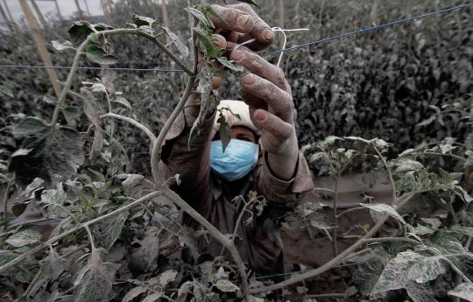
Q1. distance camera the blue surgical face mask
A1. 101.9cm

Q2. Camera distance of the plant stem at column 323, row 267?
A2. 63.4cm

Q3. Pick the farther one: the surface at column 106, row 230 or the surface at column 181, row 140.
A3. the surface at column 181, row 140

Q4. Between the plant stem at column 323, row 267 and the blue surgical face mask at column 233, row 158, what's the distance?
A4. 46.6cm

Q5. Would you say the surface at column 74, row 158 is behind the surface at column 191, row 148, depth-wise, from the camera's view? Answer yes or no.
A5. no

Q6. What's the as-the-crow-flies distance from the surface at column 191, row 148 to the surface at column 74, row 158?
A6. 34.8cm

